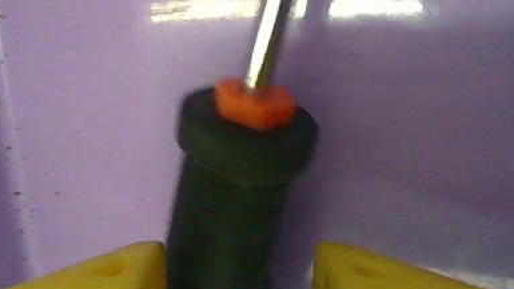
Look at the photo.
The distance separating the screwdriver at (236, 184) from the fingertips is 0.8 in.
